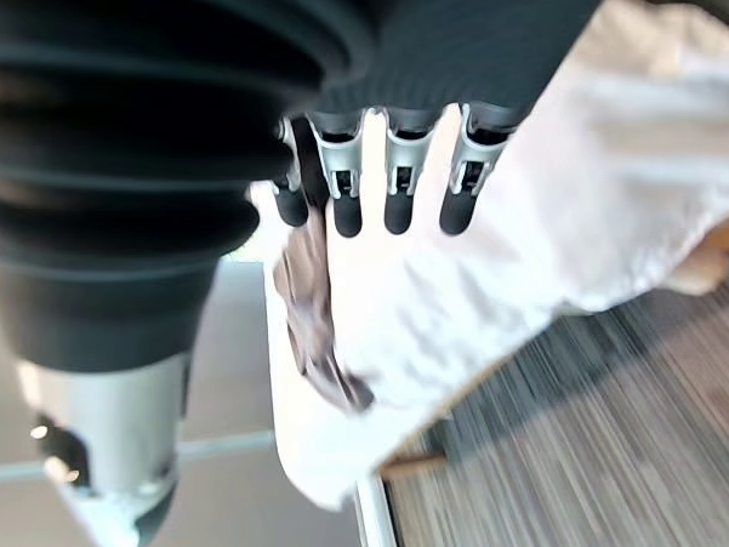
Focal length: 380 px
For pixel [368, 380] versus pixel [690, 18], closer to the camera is pixel [690, 18].
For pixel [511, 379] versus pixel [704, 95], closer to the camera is pixel [704, 95].
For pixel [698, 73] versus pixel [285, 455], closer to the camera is pixel [698, 73].
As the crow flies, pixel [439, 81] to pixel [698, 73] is 271 millimeters.
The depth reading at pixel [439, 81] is 85 millimeters.
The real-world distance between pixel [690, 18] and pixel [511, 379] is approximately 970 millimeters.
